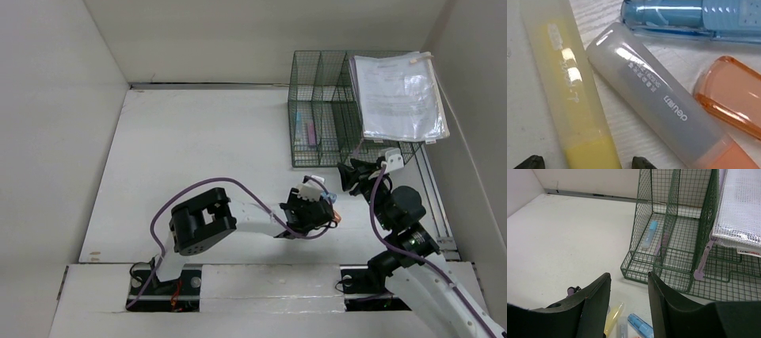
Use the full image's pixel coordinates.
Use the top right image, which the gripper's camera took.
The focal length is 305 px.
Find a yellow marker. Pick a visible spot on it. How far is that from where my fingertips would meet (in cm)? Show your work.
Where the fingertips would meet: at (587, 162), depth ≈ 14.9 cm
Yellow marker: at (574, 102), depth ≈ 14.2 cm
Forward = object depth − fingertip depth = 14.2 − 14.9 = -0.7 cm
Right of the fingertips ≈ -0.6 cm
Down from the fingertips ≈ -2.9 cm
Distance = √(forward² + right² + down²) = √((-0.7)² + (-0.6)² + (-2.9)²) = 3.0 cm
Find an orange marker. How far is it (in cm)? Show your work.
Location: (675, 125)
Edges: (668, 146), (705, 111)
Size in pixels = √((705 − 668)² + (146 − 111)²) = 51 px
Real size ≈ 2.4 cm
Distance from the camera = focal length × real size ÷ size in pixels = 305 × 2.4 ÷ 51 = 14.4 cm
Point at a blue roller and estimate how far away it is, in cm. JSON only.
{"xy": [714, 12], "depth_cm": 13.7}
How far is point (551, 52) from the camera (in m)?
0.14
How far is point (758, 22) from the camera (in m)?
0.14
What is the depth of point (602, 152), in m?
0.14
